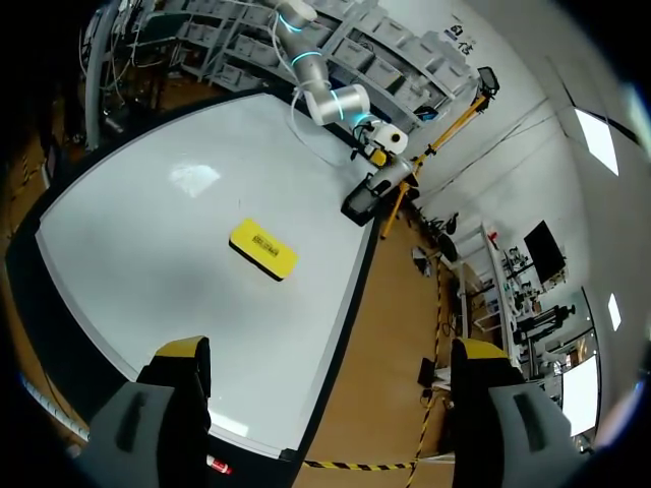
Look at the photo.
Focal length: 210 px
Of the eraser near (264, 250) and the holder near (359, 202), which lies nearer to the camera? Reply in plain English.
It's the eraser.
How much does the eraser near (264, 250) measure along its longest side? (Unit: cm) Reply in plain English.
close to 11.2 cm
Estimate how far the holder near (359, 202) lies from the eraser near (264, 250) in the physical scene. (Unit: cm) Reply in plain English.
About 26.1 cm.
